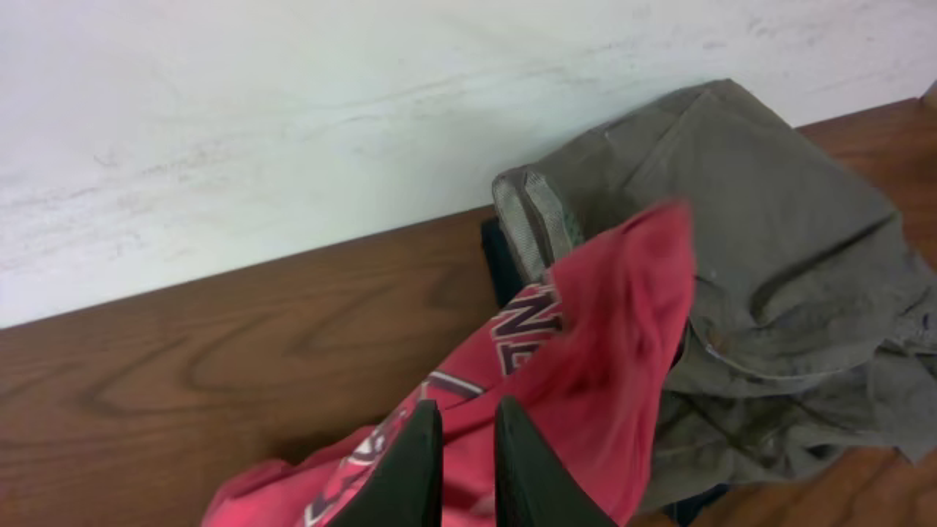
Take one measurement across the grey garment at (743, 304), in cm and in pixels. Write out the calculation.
True size ~ 25.9 cm
Edge pixels: (639, 109), (828, 461)
Size in the image = sqrt((828 - 639)**2 + (461 - 109)**2) = 400 px
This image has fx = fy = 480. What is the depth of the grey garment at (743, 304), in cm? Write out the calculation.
Distance = focal length * true size / size in the image = 480 * 25.9 / 400 = 31.1 cm
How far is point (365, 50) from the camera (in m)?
0.34
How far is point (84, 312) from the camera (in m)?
0.49
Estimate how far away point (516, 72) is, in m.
0.38
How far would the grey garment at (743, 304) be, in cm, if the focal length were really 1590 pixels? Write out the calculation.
Distance = focal length * true size / size in the image = 1590 * 25.9 / 400 = 103.0 cm
